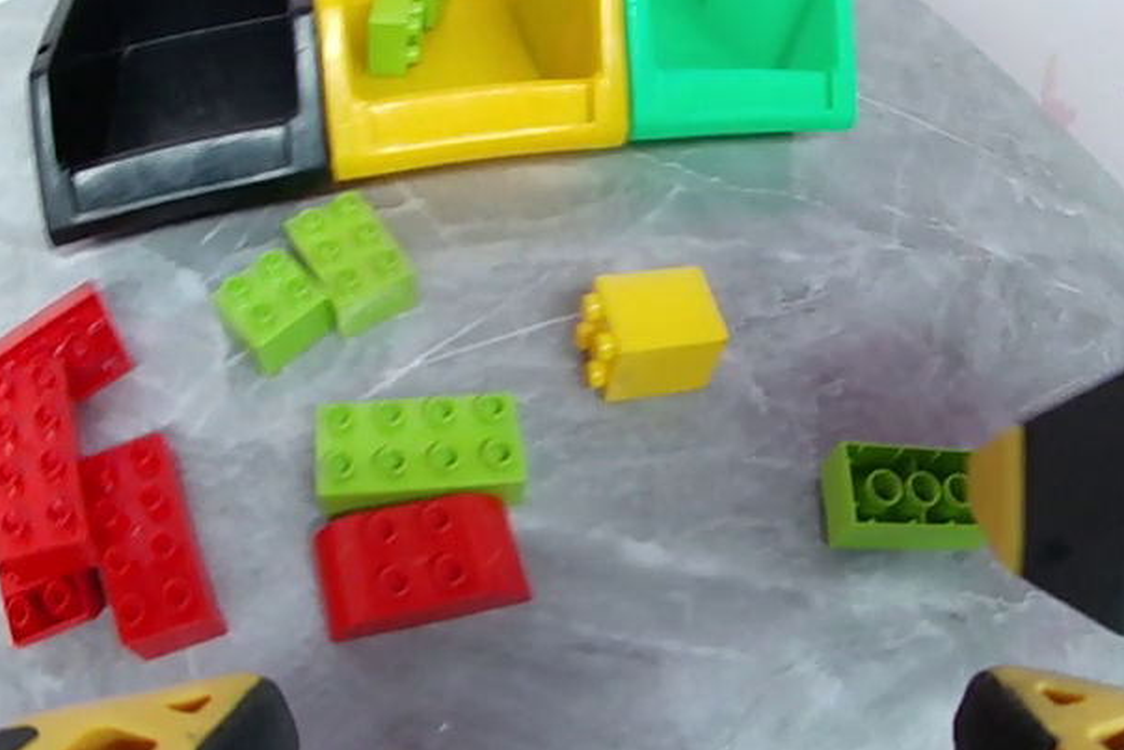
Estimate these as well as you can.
between the yellow lego at pixel <654, 335> and the yellow bin at pixel <499, 53>, the smaller one irl is the yellow lego.
versus the yellow bin at pixel <499, 53>, the yellow lego at pixel <654, 335> in camera depth: closer
If the robot picked up the yellow lego at pixel <654, 335>, it would carry it to the stray green brick at pixel <270, 304> by moving it to the left in the frame.
The yellow lego at pixel <654, 335> is the target; the vertical direction the yellow bin at pixel <499, 53> needs to travel in the image is down.
The horizontal direction the stray green brick at pixel <270, 304> must move in the image to reach the yellow bin at pixel <499, 53> is right.
The way the stray green brick at pixel <270, 304> must go, vertically in the frame, to land at the yellow bin at pixel <499, 53> is up.
